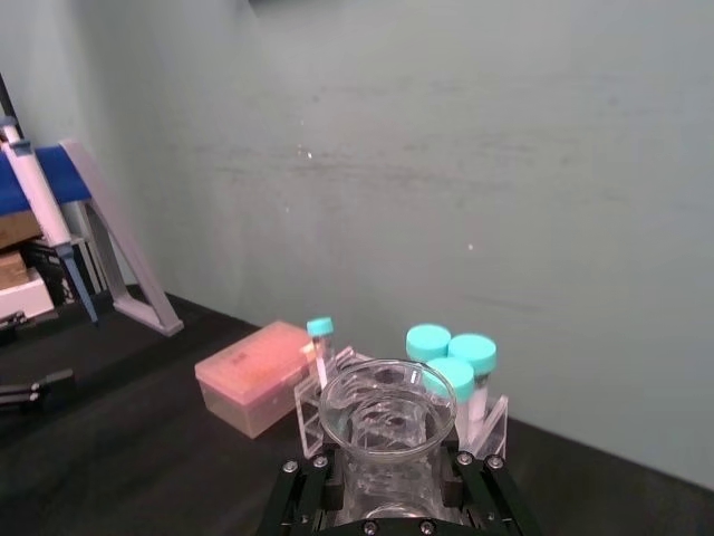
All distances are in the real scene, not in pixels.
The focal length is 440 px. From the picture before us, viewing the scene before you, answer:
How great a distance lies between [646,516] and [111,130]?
1.42 m

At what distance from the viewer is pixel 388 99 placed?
68.9 centimetres

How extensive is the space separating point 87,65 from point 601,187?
1311mm

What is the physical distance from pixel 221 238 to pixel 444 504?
1.04m

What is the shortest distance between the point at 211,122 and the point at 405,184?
0.50m

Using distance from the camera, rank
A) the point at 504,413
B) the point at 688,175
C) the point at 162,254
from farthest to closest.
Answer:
the point at 162,254, the point at 688,175, the point at 504,413

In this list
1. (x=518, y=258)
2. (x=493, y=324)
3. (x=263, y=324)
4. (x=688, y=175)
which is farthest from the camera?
(x=263, y=324)

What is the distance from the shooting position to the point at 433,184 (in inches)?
27.34

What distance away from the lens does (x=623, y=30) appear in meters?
0.49

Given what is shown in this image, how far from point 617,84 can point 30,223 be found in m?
1.76

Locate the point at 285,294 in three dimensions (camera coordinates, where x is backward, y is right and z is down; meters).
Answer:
(-1.021, -0.166, 0.059)

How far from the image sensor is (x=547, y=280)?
2.092ft

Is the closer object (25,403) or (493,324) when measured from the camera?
(25,403)

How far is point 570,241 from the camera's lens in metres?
0.60

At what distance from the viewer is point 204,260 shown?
1.18 metres

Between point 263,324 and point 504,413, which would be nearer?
point 504,413

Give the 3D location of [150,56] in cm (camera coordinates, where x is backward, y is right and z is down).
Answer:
(-101.4, -48.1, -49.5)

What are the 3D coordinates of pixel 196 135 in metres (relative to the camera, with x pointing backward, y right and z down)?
(-1.011, -0.369, -0.308)

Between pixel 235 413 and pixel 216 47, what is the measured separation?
753 mm

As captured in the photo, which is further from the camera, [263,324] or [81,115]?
[81,115]

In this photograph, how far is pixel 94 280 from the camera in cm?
151.7

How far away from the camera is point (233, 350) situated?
0.47m

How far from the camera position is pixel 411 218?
29.14 inches
